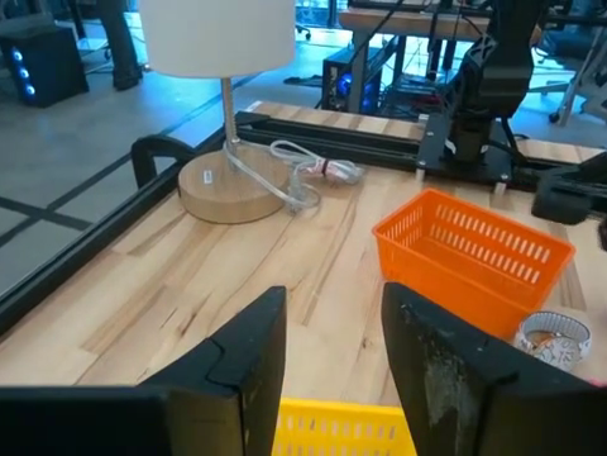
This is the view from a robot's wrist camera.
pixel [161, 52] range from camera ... 15.6 in.
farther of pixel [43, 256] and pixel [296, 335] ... Pixel [43, 256].
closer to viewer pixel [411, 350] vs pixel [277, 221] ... Pixel [411, 350].
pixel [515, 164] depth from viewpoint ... 22.6 in.
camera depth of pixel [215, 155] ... 22.0 in.
